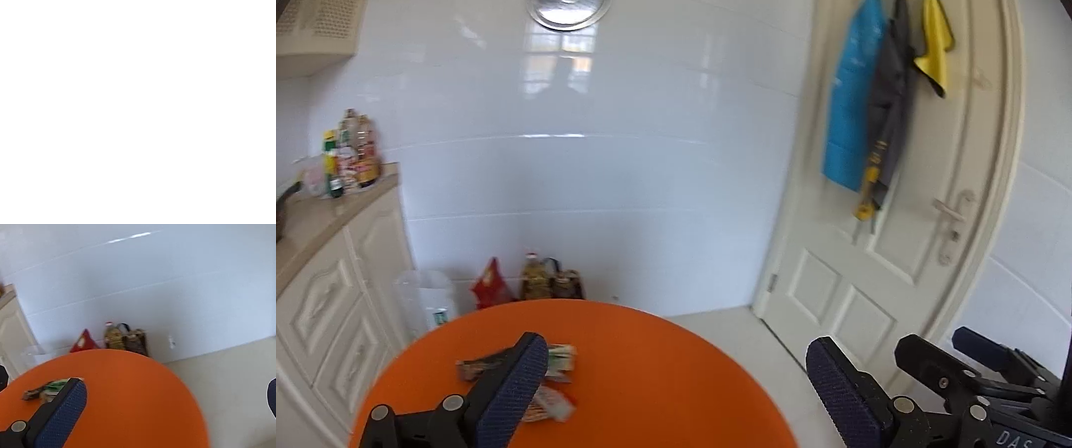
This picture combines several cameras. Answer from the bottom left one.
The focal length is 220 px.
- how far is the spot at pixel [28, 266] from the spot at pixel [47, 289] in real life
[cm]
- Around 18.6 centimeters
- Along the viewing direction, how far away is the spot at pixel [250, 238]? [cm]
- Around 102.2 centimeters
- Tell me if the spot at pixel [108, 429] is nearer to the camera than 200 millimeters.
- No
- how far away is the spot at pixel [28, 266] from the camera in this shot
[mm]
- Around 1130 millimeters
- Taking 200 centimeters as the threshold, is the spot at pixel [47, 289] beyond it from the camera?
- No
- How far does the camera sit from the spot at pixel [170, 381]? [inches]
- Around 16.5 inches
